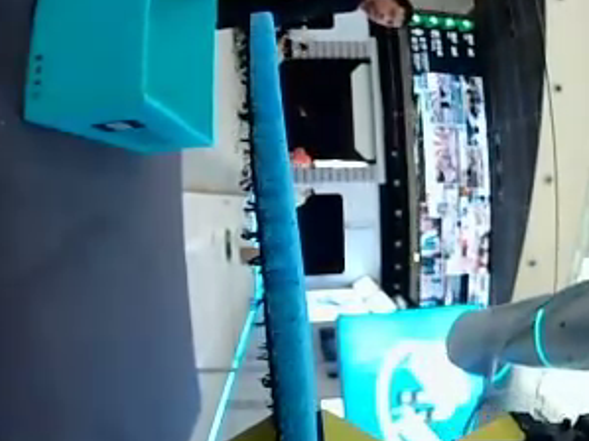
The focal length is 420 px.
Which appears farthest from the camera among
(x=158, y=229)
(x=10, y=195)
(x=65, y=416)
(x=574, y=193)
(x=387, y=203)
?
(x=387, y=203)

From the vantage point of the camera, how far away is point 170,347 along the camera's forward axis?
0.828 m

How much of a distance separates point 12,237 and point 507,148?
6892mm

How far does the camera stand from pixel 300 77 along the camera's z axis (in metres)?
7.111

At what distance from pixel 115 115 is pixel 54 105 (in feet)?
0.222

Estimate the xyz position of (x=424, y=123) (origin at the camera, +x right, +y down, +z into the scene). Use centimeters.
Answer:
(214.8, -165.1, 660.1)

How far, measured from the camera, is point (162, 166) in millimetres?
847

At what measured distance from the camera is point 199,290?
4.325m

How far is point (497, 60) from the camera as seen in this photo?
589.6 centimetres

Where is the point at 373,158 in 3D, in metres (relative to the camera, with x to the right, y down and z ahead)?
(1.378, -1.103, 7.212)

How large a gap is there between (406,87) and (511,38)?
2019 mm

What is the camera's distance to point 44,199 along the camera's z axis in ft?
1.304

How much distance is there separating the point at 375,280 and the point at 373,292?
0.325 metres

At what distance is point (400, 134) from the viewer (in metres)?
6.888

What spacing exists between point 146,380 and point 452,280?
264.19 inches

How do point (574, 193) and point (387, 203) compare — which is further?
point (387, 203)

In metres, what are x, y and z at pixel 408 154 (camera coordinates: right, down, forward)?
(1.910, -1.128, 6.786)

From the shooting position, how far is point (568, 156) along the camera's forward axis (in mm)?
4759

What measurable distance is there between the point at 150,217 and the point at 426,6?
7316 millimetres

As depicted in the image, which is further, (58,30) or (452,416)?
(452,416)

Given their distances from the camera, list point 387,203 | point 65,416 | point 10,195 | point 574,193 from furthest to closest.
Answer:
1. point 387,203
2. point 574,193
3. point 65,416
4. point 10,195

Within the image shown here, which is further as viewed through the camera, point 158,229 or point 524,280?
point 524,280

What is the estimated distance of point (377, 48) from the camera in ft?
22.544
